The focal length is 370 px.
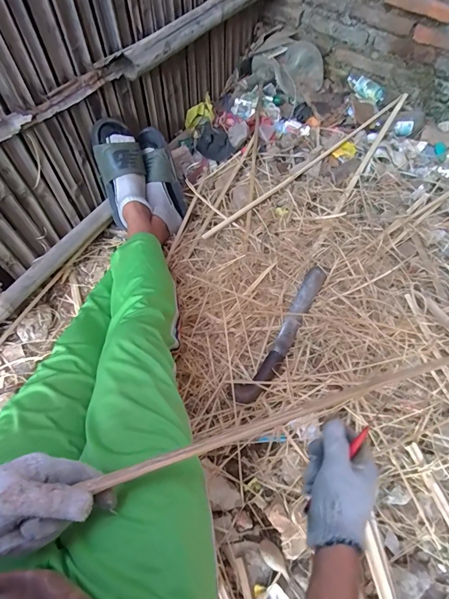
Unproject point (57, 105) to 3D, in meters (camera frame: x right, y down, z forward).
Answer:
(-0.350, -0.406, 0.775)

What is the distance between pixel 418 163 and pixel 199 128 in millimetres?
709

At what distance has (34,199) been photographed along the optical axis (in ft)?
2.773

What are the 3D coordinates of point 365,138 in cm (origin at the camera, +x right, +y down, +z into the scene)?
(44.9, -51.2, 117.7)

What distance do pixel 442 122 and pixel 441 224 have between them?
1.482ft

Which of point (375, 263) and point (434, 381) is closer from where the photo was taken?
point (434, 381)

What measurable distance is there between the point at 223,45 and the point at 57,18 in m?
0.608

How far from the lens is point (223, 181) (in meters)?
1.122

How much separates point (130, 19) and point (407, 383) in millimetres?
1024

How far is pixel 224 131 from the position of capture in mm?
1154

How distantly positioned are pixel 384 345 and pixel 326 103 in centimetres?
87.5

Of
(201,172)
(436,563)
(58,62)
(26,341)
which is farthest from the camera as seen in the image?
(201,172)

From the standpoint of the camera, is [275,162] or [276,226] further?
[275,162]

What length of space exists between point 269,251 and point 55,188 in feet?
1.785

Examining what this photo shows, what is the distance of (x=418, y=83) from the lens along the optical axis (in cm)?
122.2

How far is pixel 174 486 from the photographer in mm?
449

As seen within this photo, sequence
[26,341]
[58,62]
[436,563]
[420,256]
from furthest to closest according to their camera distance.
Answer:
[420,256], [26,341], [58,62], [436,563]

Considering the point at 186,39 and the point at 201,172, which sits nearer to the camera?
the point at 186,39

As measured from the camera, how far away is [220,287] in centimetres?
86.2

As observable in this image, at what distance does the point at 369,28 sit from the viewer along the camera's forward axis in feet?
3.925

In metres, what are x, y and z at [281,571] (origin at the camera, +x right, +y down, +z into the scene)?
(0.100, 0.475, 0.644)

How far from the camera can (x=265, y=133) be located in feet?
3.912

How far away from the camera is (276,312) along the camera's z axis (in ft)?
2.840
